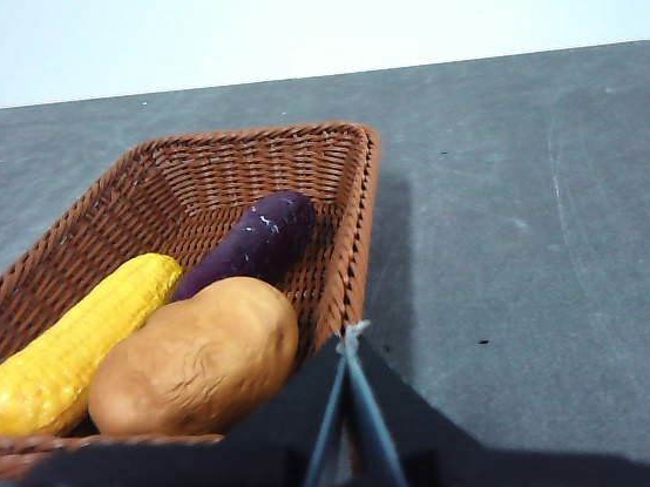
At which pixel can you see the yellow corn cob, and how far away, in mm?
(74,344), 248 mm
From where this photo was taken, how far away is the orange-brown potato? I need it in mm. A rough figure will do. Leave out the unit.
212
